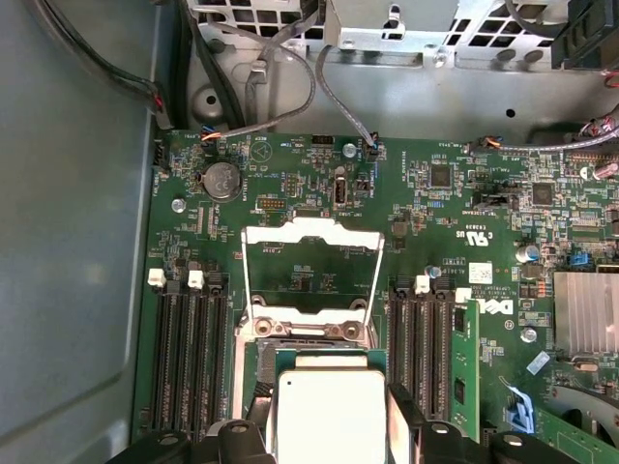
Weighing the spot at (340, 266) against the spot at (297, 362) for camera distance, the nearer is the spot at (297, 362).
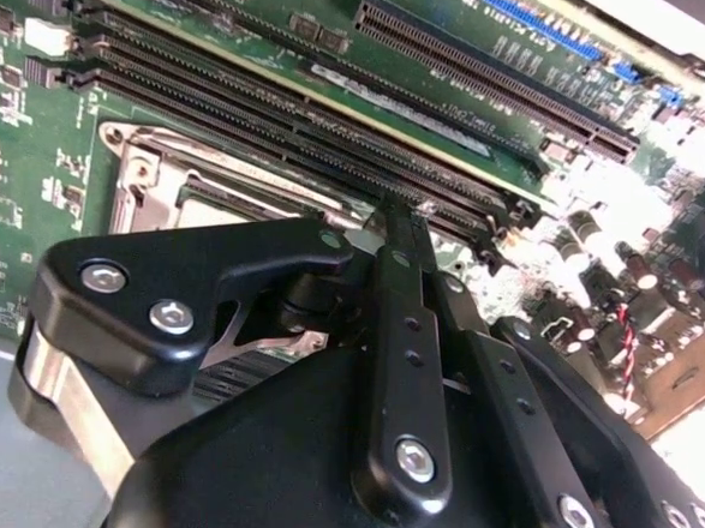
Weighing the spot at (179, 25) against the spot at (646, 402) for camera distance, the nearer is the spot at (179, 25).
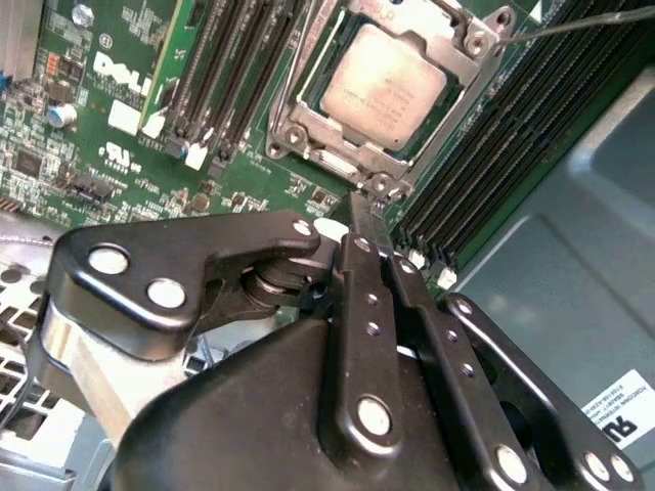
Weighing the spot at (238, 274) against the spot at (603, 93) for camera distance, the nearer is the spot at (238, 274).
